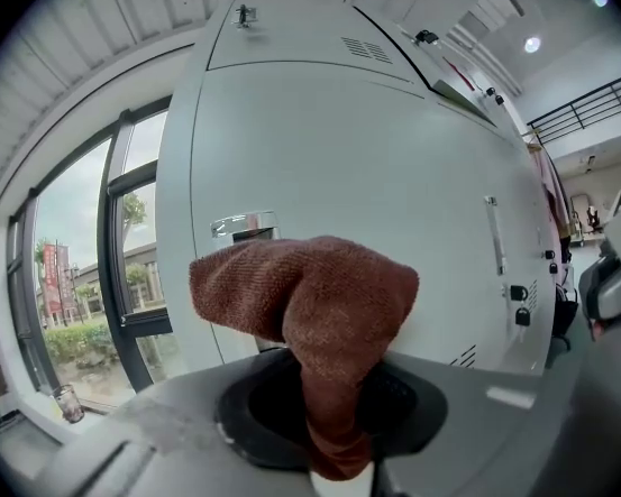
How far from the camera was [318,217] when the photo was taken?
0.114 m

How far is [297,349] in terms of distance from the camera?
0.209 feet

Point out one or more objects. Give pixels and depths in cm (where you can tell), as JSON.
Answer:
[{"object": "window", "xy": [80, 303]}, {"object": "brown cloth", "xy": [314, 294], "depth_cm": 6.6}]

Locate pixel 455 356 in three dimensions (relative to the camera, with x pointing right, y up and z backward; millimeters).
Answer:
(148, -110, -120)

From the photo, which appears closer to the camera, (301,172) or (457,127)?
(301,172)

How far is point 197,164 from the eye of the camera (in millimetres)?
106

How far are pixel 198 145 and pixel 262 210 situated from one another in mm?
77

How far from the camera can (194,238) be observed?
0.329 ft

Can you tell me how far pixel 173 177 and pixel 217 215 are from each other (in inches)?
1.97

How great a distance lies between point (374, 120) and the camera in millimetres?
133

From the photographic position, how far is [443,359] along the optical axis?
0.118 meters

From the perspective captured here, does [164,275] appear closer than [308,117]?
Yes

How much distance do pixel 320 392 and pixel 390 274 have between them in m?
0.062

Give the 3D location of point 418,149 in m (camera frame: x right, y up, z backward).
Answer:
(0.105, 0.100, -0.138)

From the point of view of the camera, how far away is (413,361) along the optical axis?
62 mm

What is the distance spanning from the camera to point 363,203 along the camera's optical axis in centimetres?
12.1

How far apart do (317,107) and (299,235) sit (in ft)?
0.385

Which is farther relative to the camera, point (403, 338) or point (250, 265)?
point (403, 338)
